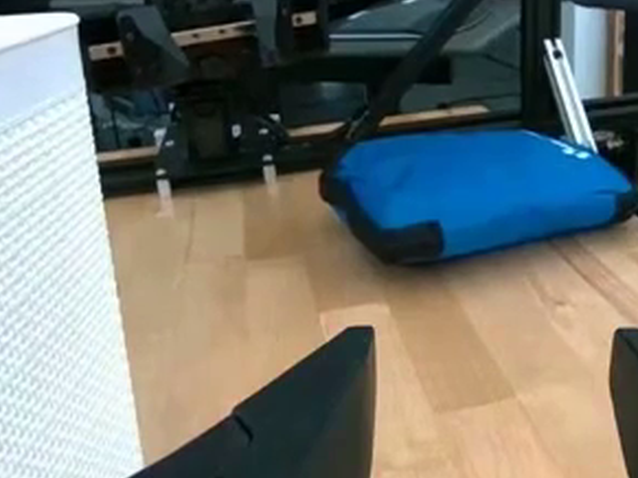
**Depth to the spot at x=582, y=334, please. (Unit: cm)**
40.4 cm

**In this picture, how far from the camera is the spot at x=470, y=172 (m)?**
0.562 m

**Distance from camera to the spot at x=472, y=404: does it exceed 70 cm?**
no

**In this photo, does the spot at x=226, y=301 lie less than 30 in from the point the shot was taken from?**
yes

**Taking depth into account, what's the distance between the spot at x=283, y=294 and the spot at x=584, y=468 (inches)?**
9.5 in

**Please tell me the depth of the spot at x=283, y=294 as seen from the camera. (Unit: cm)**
49.5 cm

